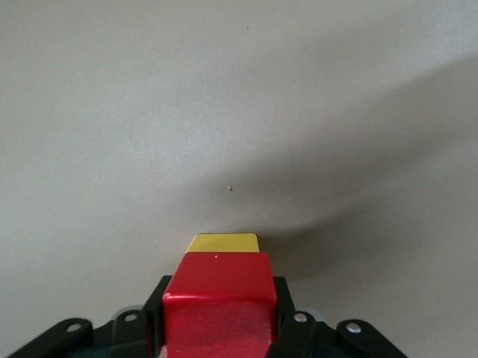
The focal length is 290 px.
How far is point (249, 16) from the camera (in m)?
0.221
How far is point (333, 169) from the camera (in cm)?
23.5
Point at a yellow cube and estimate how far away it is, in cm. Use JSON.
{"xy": [222, 244], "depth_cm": 21.3}
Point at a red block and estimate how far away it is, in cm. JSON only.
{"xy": [218, 302], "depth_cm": 12.3}
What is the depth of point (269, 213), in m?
0.239
